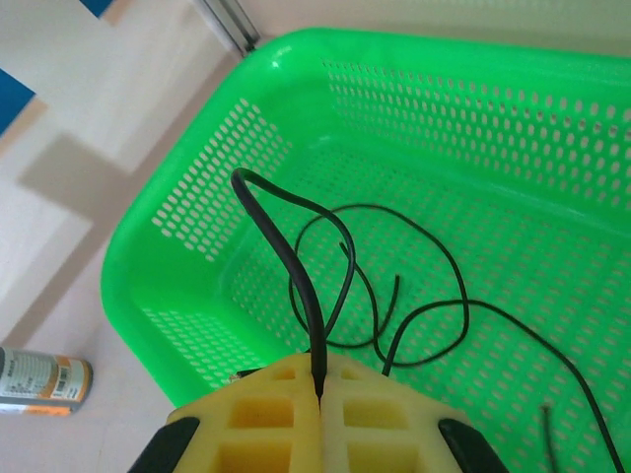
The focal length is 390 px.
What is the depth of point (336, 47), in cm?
28.3
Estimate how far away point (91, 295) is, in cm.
43.7
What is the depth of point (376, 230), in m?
0.306
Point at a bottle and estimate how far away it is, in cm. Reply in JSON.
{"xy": [40, 383], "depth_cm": 33.7}
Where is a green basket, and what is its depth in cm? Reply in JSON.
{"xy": [498, 145], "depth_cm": 25.4}
